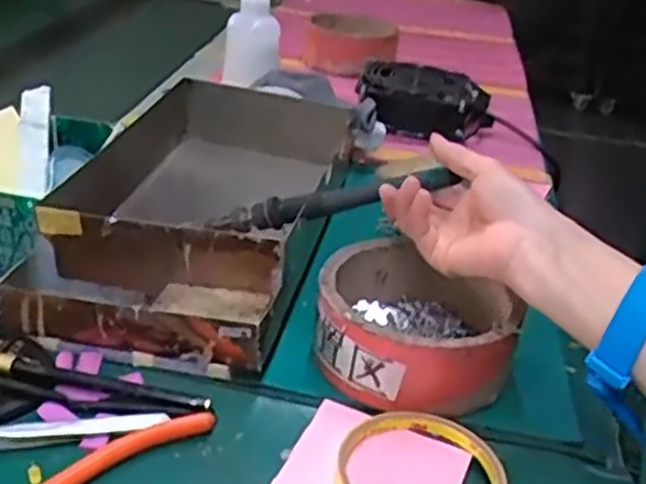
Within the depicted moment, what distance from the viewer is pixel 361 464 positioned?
41.1 cm

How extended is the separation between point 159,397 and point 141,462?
4.4 centimetres

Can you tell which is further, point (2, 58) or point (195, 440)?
point (2, 58)

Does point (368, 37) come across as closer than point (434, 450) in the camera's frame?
No

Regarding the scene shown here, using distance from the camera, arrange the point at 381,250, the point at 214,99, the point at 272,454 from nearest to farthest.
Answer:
1. the point at 272,454
2. the point at 381,250
3. the point at 214,99

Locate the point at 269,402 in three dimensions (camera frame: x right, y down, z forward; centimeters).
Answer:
(-3.1, 9.1, 44.8)

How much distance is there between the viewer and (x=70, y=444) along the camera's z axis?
16.04 inches

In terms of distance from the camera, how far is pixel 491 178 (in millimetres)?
446

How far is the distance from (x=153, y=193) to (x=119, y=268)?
18.1 centimetres

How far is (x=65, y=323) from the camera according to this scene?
45.8cm

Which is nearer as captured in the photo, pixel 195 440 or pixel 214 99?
pixel 195 440

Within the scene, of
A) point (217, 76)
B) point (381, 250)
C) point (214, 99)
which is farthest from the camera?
point (217, 76)

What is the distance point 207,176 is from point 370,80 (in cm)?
23.4

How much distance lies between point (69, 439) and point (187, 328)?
0.085 m

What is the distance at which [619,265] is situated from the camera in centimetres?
40.9

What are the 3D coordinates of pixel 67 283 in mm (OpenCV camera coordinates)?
(-160, 26, 495)

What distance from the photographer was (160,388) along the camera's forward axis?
0.441 m

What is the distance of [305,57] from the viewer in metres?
1.005

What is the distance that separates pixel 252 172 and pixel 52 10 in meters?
0.737

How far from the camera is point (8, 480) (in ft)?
1.263

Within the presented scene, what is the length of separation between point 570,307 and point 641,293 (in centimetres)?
3.5

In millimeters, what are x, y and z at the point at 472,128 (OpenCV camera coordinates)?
(154, -117, 813)

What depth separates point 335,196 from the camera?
50.4cm
